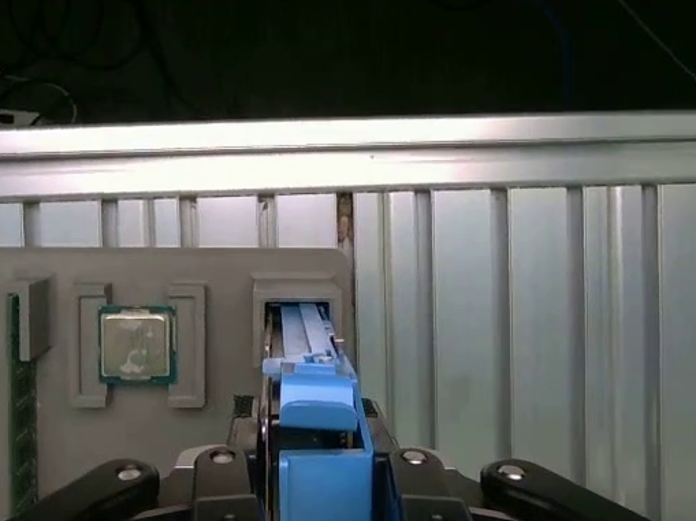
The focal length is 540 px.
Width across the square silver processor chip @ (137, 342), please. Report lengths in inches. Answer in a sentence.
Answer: The span of the square silver processor chip @ (137, 342) from edge to edge is 1.4 in.
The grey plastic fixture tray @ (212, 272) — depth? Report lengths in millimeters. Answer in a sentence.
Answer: The camera sees the grey plastic fixture tray @ (212, 272) at a depth of 267 mm.
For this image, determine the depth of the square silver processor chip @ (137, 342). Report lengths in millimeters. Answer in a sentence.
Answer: The range from the camera to the square silver processor chip @ (137, 342) is 255 mm.
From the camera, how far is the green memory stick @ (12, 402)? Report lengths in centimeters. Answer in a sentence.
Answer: The z-distance from the camera to the green memory stick @ (12, 402) is 25.1 cm.
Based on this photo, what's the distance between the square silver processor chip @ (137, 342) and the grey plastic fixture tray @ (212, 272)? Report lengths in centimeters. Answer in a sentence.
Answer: The straight-line distance between the square silver processor chip @ (137, 342) and the grey plastic fixture tray @ (212, 272) is 4.8 cm.
